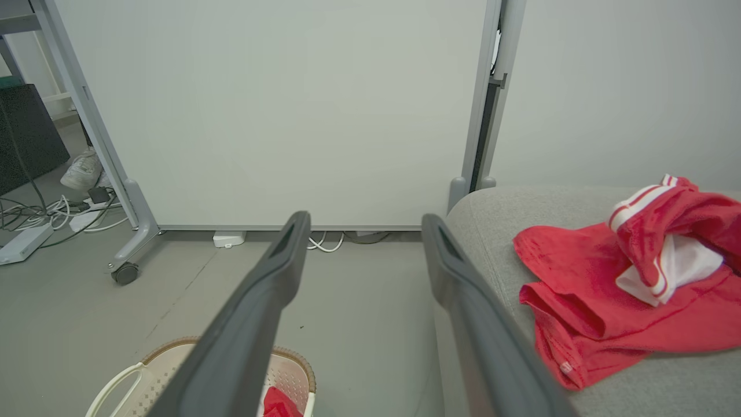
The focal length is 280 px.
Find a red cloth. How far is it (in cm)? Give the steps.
Pixel: (600, 329)
Opposite edges: (617, 205), (657, 350)
Apparent size = √((657 - 617)² + (350 - 205)²) = 150 px
Physical size ≈ 12.2 cm
Distance from the camera = focal length × physical size / apparent size = 280 × 12.2 / 150 = 22.8 cm
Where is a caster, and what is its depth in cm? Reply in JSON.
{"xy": [124, 275], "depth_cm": 76.4}
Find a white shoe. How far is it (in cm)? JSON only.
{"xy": [83, 172], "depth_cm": 115.0}
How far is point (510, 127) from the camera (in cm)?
68.0
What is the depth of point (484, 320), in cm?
6.4
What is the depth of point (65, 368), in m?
0.560
